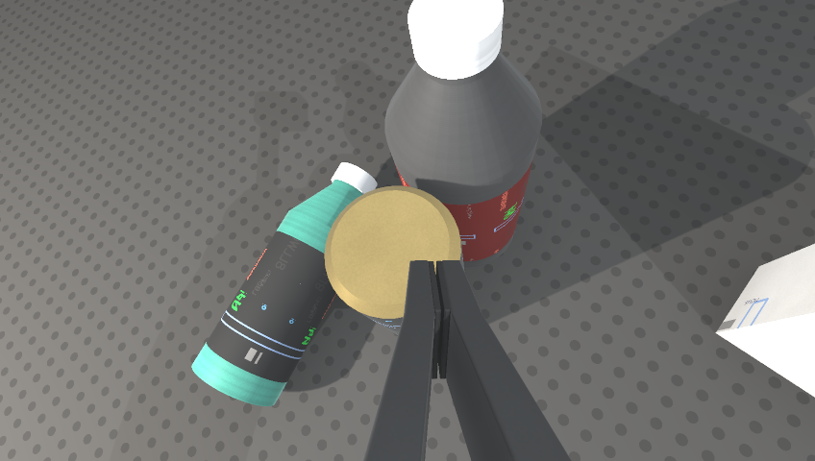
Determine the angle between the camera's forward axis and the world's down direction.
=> About 23 deg.
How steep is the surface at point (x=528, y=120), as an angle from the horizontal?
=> About 59 deg.
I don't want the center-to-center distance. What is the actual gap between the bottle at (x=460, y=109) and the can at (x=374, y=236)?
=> About 0.007 m.
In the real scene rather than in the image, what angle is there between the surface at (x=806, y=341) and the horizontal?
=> About 90 deg.
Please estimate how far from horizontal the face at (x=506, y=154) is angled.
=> About 59 deg.
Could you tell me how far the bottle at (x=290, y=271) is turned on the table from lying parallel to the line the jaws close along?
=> About 62 deg.
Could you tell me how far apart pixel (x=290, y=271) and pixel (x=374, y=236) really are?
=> About 0.107 m.
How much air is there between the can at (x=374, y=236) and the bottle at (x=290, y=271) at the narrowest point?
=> About 0.028 m.
